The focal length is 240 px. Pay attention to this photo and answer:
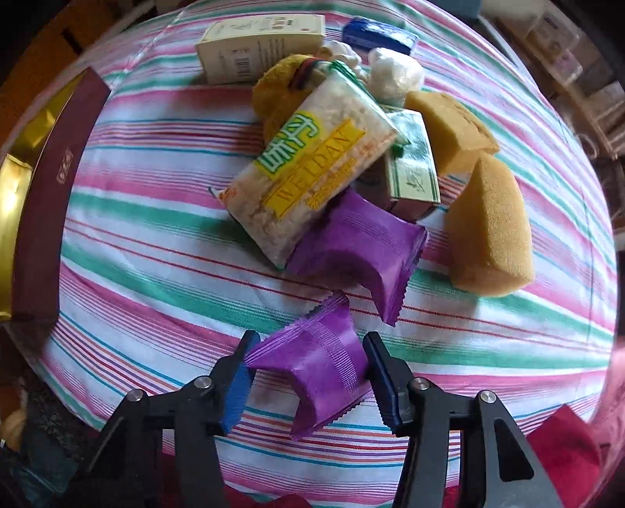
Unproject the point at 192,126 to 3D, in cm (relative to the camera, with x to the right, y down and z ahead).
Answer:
(-10.1, -12.5, 15.8)

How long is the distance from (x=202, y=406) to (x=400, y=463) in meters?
0.16

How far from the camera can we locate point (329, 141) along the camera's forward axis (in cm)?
10.5

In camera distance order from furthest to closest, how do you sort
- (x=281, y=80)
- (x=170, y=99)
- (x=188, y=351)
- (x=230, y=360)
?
1. (x=170, y=99)
2. (x=188, y=351)
3. (x=281, y=80)
4. (x=230, y=360)

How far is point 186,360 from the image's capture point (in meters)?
0.14

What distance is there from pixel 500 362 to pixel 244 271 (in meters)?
0.22

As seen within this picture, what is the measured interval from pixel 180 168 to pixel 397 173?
15.6cm

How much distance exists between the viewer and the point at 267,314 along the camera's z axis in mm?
142

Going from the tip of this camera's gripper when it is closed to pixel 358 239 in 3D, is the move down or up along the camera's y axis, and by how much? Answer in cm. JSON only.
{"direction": "up", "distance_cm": 5.2}

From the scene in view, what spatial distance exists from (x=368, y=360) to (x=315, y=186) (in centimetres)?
8.6

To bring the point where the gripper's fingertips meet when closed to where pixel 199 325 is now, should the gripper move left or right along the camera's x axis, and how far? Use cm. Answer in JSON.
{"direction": "left", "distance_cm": 7.4}

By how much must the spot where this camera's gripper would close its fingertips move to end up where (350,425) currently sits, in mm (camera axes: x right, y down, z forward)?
(25, 66, 7)

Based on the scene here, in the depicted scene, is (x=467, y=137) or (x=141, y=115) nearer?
(x=467, y=137)

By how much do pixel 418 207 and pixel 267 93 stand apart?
0.12 metres

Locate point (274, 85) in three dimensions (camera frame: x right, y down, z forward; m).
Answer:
(-0.024, -0.118, 0.116)

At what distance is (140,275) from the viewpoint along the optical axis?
14.2 centimetres

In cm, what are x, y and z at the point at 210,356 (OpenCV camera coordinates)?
(-6.5, 5.4, 13.9)

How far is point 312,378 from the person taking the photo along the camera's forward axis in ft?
0.29

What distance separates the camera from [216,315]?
141 millimetres

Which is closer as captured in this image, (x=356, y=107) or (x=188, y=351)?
(x=356, y=107)

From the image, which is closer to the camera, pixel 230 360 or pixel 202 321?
pixel 230 360

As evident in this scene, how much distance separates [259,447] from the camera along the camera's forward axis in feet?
0.43

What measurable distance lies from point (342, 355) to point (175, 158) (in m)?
0.19

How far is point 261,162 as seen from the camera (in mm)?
114

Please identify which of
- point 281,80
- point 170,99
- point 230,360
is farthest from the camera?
point 170,99

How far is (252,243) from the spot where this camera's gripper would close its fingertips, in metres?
0.07

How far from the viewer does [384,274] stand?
0.10 metres
